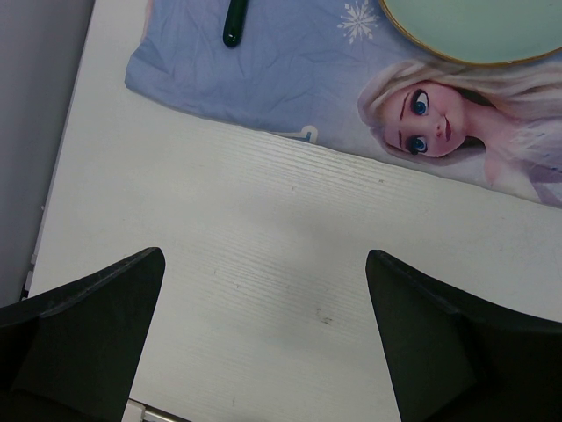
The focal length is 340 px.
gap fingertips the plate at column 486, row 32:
262 mm.
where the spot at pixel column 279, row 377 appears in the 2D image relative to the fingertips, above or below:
Below.
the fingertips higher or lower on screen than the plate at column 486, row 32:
Lower.
